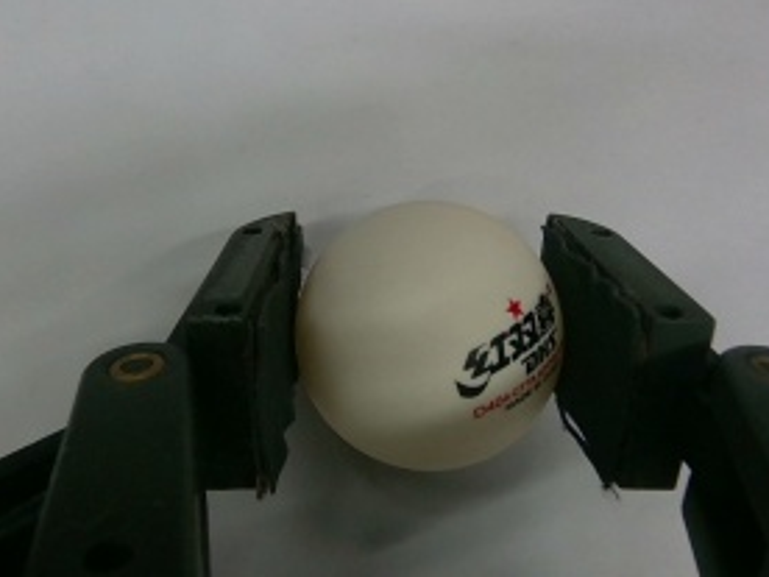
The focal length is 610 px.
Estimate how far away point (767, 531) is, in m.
0.05
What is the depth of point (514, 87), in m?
0.13
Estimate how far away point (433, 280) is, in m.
0.08
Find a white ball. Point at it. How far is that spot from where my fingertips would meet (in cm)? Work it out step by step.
Where the fingertips would meet: pixel (419, 277), depth ≈ 11.2 cm
White ball: pixel (427, 321), depth ≈ 7.5 cm
Forward = object depth - fingertip depth = 7.5 - 11.2 = -3.7 cm
Right of the fingertips ≈ -0.3 cm
Down from the fingertips ≈ 0.3 cm
Total distance = √(forward² + right² + down²) = √((-3.7)² + (-0.3)² + 0.3²) = 3.7 cm
